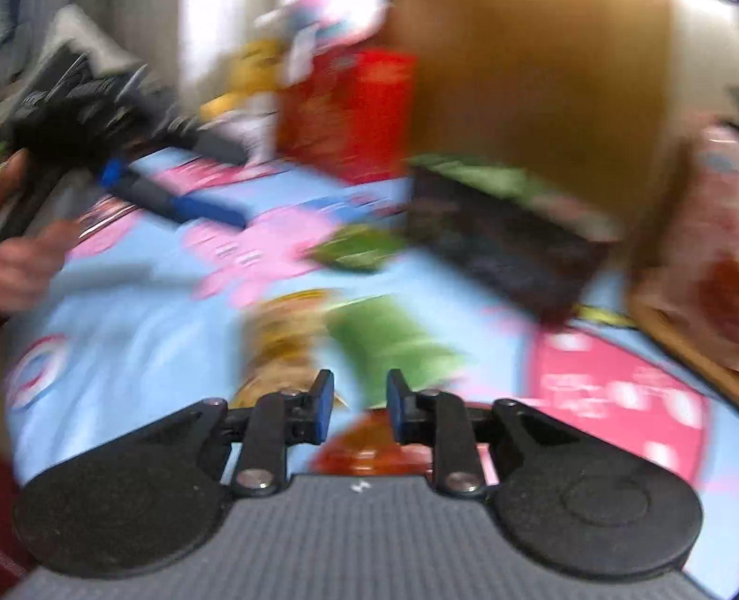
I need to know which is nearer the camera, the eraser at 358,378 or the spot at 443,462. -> No eraser in this image.
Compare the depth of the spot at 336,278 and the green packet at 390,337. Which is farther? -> The spot at 336,278.
